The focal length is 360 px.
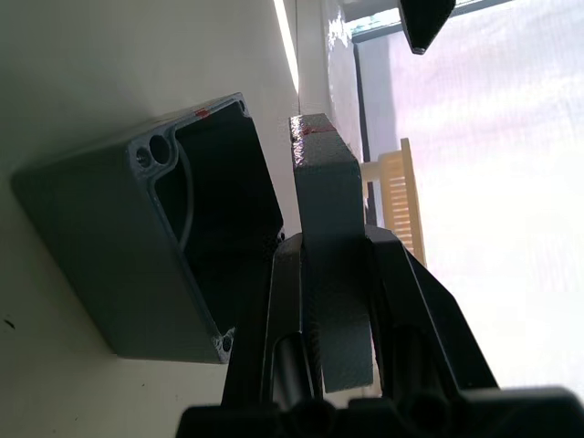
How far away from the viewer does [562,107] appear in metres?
0.872

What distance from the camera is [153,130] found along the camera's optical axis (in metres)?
0.098

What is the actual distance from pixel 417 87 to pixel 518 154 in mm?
315

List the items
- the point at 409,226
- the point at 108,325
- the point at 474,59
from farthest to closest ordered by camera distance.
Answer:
the point at 474,59 → the point at 409,226 → the point at 108,325

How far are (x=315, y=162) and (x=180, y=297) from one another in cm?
5.7

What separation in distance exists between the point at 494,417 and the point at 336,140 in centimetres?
7.7

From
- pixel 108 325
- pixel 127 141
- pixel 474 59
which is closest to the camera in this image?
pixel 127 141

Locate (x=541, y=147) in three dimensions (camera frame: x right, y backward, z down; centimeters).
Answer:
(61.0, -87.0, -18.5)

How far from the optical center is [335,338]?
0.097 m

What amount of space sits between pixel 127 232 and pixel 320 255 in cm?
5.5

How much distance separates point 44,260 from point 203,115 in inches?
2.67

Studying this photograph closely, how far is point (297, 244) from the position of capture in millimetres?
93

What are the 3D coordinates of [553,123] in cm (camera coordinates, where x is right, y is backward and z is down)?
(64.2, -87.2, -24.5)

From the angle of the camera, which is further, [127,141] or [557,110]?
[557,110]

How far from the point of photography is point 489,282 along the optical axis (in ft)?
2.791

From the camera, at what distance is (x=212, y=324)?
10.9 cm

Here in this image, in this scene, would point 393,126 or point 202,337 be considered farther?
point 393,126

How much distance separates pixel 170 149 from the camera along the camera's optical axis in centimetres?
10.3

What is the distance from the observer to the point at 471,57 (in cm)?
94.7

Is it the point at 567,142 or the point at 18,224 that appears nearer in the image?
the point at 18,224

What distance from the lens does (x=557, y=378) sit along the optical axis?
0.775 meters

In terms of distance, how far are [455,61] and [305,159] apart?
3.479 ft

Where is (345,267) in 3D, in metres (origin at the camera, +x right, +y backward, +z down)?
(0.013, -0.091, 0.012)
